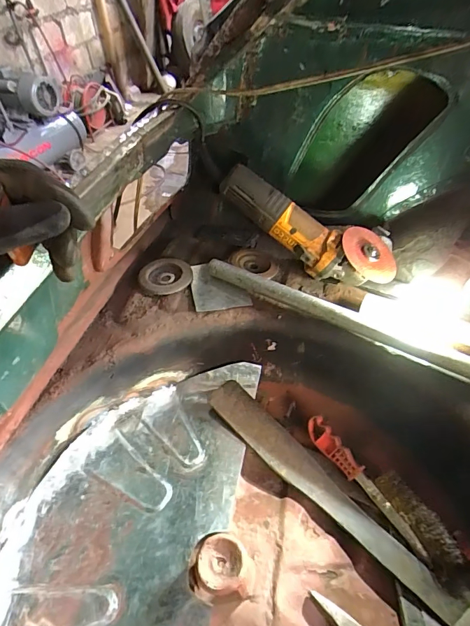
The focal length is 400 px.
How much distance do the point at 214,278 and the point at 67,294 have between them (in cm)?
22.4

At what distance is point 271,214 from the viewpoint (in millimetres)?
585

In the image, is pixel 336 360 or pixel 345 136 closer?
pixel 336 360

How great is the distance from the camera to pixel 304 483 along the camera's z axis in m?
0.54

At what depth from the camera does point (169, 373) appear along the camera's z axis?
633 mm

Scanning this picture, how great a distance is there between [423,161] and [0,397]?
0.64 meters

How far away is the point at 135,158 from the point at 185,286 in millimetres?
224

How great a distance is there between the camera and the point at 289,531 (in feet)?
1.62

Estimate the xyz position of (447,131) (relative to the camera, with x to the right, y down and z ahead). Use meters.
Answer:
(0.299, -0.256, 0.558)

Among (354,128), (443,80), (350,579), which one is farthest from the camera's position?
(354,128)

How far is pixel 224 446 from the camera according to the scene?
1.900 feet

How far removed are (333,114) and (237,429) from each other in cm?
53.3

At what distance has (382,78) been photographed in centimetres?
60.3

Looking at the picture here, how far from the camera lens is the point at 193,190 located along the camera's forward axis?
72.7cm

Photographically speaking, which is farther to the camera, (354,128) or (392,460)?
(354,128)

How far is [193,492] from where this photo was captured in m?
0.53

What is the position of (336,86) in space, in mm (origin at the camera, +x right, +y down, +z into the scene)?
(143, -319, 557)

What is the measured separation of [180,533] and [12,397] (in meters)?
0.26

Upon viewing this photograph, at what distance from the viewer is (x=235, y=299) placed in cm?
61.7

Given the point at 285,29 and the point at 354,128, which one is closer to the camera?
the point at 285,29

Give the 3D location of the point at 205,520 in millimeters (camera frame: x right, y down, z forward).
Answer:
(-37, 261, 497)

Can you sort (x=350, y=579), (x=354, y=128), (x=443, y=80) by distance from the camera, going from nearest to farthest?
(x=350, y=579)
(x=443, y=80)
(x=354, y=128)

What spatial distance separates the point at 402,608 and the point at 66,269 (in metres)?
0.51
